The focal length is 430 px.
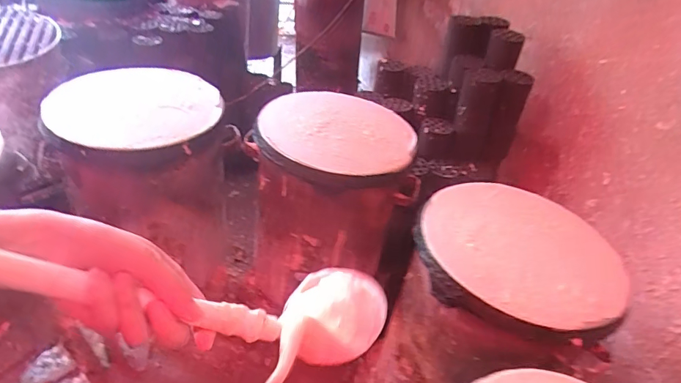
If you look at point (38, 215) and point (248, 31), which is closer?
point (38, 215)

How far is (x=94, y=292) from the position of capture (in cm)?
29.7

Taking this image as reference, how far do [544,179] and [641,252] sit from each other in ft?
1.255

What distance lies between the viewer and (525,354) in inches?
28.57

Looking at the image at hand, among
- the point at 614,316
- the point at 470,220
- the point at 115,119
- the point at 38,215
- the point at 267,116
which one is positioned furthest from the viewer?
the point at 267,116

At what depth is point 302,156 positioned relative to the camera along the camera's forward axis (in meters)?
0.913

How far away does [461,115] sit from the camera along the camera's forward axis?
4.307 ft

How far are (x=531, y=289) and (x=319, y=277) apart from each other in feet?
1.518

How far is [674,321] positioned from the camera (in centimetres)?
111.8

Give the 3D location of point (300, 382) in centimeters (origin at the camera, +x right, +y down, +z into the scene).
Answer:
(-12.3, 58.6, 133.1)

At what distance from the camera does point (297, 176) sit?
93.6cm

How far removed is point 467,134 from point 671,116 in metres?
0.510

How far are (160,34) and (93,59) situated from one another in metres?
0.265

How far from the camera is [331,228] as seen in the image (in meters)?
0.983

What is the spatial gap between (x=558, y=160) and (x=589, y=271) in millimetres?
763

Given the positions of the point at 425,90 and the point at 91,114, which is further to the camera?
the point at 425,90

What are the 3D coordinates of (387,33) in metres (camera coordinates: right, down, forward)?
(0.237, -0.798, 2.191)

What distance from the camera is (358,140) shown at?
1.000 m

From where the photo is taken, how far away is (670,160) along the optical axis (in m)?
1.126

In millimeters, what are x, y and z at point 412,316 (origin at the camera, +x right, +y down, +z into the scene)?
(147, 257, 891)

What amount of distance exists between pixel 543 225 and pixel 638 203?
0.541 meters

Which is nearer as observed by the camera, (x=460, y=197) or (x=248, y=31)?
(x=460, y=197)

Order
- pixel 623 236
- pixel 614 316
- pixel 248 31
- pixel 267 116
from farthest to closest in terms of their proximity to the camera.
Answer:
pixel 248 31
pixel 623 236
pixel 267 116
pixel 614 316
